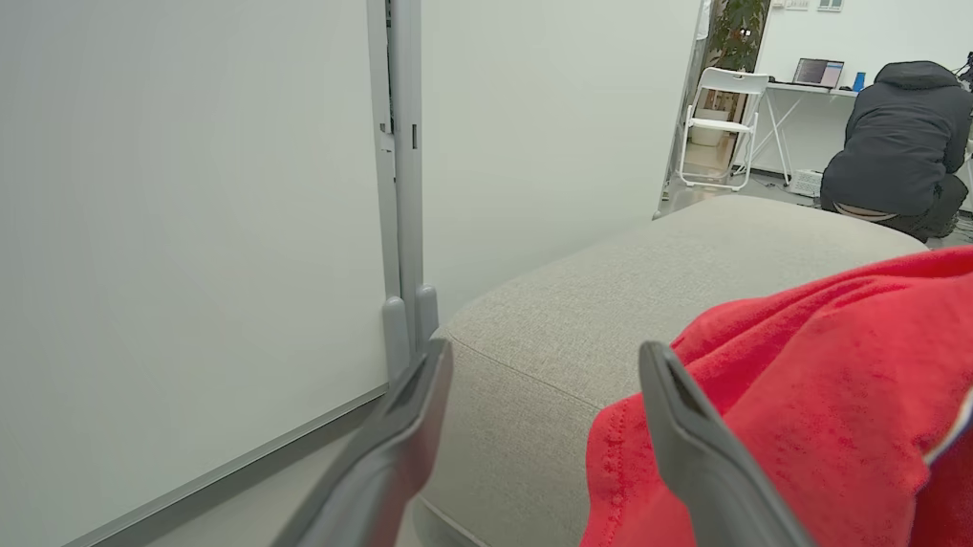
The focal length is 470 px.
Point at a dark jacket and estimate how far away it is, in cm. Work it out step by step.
Pixel: (907, 127)
Opposite edges: (851, 118), (960, 165)
Apparent size = sqrt((960 - 851)^2 + (165 - 118)^2) = 119 px
Real size ≈ 40.7 cm
Depth = focal length * real size / apparent size = 470 * 40.7 / 119 = 160.7 cm
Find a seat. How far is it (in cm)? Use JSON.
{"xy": [733, 82], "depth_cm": 305.9}
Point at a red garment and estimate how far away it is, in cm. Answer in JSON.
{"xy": [848, 369], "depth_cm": 10.7}
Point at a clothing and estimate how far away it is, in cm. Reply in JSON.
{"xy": [924, 226], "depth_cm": 161.5}
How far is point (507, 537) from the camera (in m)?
0.470
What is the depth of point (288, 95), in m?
0.527
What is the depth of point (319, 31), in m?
0.531
